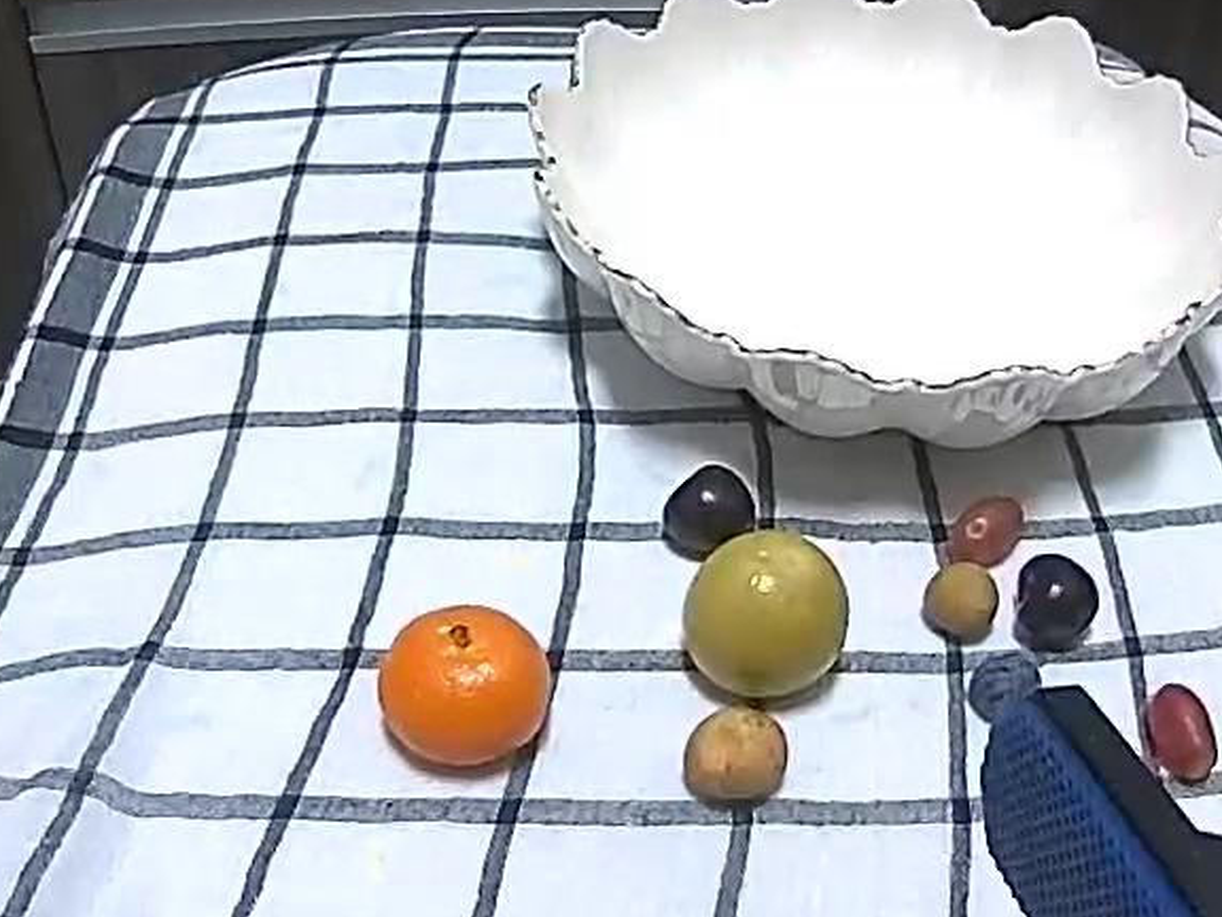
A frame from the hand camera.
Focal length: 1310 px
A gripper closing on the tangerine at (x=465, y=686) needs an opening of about 47 mm.
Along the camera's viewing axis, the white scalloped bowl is 546 mm out.
